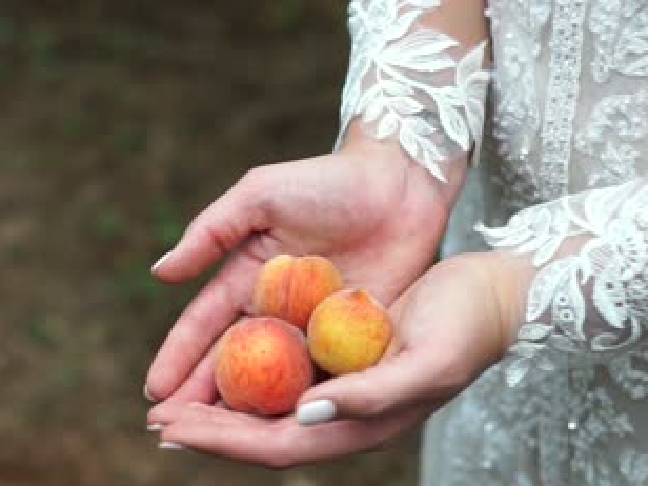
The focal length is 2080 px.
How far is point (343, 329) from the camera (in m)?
0.91
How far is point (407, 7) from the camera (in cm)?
96.3
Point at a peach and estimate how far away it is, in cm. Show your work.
Pixel: (264, 367)
Edges: (259, 413), (268, 318)
Size in the image = √((268 - 259)² + (413 - 318)²) = 95 px
Actual size ≈ 4.2 cm
Distance = focal length × actual size / size in the image = 2080 × 4.2 / 95 = 92.0 cm
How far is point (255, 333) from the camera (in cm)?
93.2
